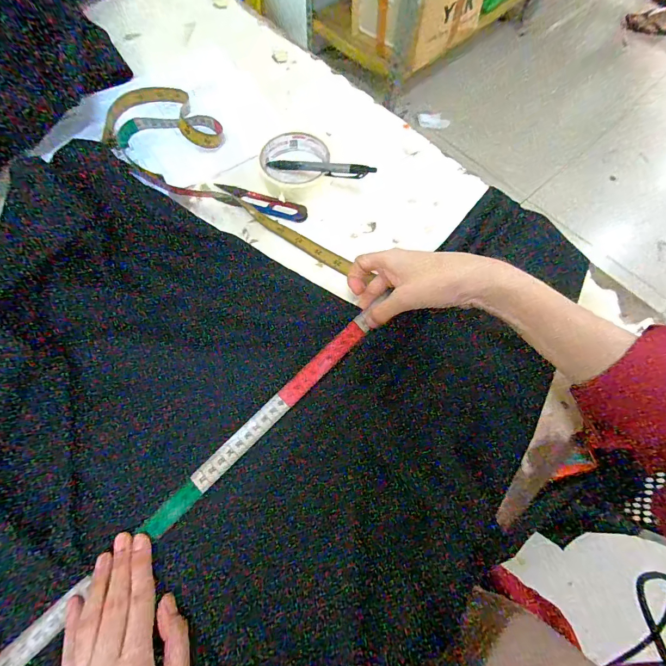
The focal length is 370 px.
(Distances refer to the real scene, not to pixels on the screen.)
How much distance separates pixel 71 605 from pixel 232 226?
359 millimetres

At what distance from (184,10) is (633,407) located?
2.546ft

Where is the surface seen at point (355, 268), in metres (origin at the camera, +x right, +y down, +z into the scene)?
(0.022, -0.064, 0.357)

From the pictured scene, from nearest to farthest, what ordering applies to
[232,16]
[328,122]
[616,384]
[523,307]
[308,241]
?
[523,307] < [616,384] < [308,241] < [328,122] < [232,16]

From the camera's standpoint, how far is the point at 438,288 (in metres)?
0.300

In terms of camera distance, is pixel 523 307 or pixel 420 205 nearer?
pixel 523 307

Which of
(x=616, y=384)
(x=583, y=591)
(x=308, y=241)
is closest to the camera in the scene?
(x=616, y=384)

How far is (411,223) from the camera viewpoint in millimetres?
418

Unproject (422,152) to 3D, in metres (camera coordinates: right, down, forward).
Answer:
(0.113, -0.230, 0.462)

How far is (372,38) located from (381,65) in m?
0.092

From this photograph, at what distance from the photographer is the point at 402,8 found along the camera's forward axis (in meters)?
1.220

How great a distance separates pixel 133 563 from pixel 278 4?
1.897 m

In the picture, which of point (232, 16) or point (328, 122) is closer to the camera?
point (328, 122)

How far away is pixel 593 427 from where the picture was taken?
319 millimetres

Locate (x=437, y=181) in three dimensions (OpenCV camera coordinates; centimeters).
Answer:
(12.6, -18.5, 44.3)

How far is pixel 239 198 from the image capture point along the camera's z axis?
0.416m

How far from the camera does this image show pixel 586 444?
0.319 metres

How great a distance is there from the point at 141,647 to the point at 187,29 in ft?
2.421

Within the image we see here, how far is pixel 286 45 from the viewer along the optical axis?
53.6cm

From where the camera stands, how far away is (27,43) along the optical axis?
427mm

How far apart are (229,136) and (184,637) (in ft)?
1.659

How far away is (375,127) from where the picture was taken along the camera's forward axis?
475 millimetres

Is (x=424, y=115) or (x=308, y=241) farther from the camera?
(x=424, y=115)
